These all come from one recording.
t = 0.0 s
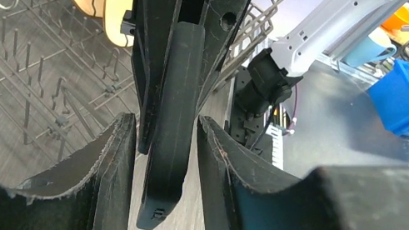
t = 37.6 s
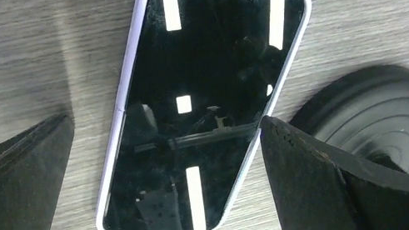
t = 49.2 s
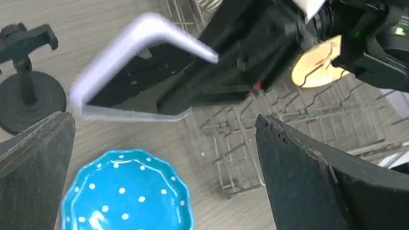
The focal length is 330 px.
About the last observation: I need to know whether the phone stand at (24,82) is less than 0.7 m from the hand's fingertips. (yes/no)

yes

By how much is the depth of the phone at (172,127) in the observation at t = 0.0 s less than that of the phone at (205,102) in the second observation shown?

0.038 m

